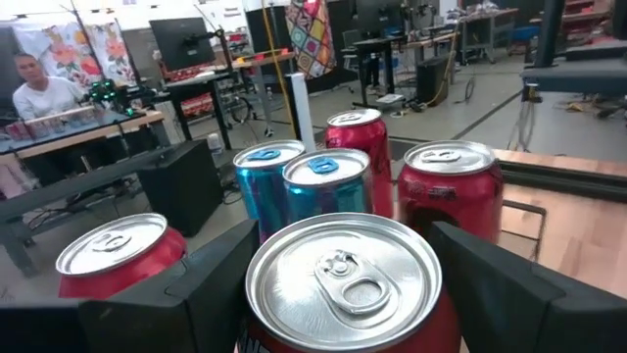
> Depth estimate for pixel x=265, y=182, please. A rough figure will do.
0.2 meters
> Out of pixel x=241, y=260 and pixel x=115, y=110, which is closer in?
Pixel x=241, y=260
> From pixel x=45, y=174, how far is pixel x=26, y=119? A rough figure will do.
0.4 meters
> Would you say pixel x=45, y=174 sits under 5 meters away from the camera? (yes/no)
Yes
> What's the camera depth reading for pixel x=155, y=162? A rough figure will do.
2.2 meters
